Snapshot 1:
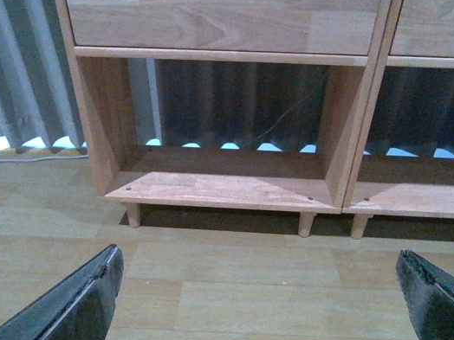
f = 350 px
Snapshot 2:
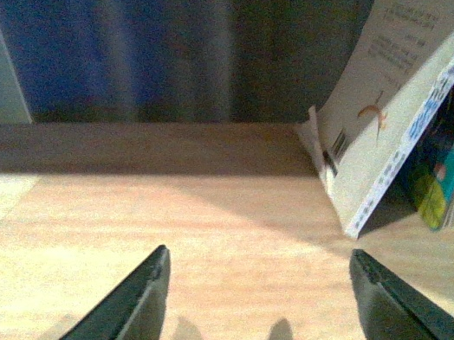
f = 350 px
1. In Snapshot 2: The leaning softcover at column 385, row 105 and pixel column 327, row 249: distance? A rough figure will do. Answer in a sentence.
The distance of the leaning softcover at column 385, row 105 from pixel column 327, row 249 is about 10 cm.
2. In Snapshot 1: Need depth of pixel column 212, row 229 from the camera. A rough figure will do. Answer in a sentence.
The z-distance from the camera to pixel column 212, row 229 is 92 cm.
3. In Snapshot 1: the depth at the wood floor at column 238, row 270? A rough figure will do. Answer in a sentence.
The camera sees the wood floor at column 238, row 270 at a depth of 81 cm.
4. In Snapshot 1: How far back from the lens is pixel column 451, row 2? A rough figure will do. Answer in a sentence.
From the lens, pixel column 451, row 2 is about 60 cm away.
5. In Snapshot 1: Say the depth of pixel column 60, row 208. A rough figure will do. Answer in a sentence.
Relative to the camera, pixel column 60, row 208 sits at a depth of 96 cm.
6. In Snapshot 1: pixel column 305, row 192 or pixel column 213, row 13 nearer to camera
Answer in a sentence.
Of pixel column 305, row 192 and pixel column 213, row 13, nearest the camera position is pixel column 213, row 13.
